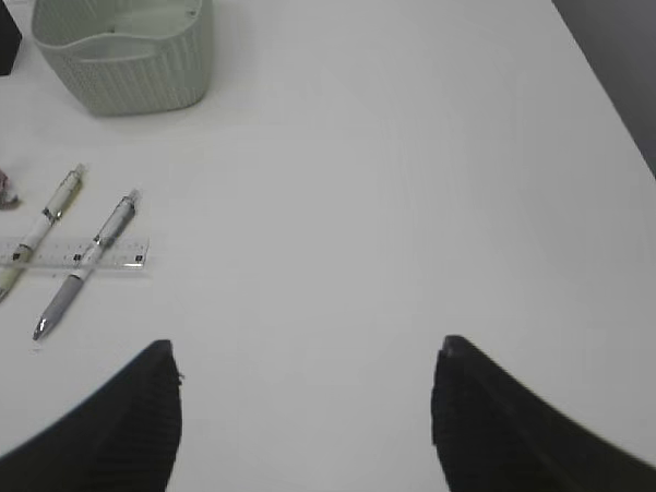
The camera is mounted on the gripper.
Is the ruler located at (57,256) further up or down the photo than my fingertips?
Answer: The ruler located at (57,256) is further up in the photo.
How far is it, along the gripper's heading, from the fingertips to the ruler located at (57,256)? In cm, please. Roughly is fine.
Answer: Approximately 30 cm.
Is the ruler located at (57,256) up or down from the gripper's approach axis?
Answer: You'd move down.
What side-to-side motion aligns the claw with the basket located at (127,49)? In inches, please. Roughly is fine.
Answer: About 6 in left, I think.
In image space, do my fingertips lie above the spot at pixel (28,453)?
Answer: Yes.
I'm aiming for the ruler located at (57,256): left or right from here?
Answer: For the ruler located at (57,256), it's left.
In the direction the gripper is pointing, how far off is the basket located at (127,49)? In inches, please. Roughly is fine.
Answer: Something like 16 in.
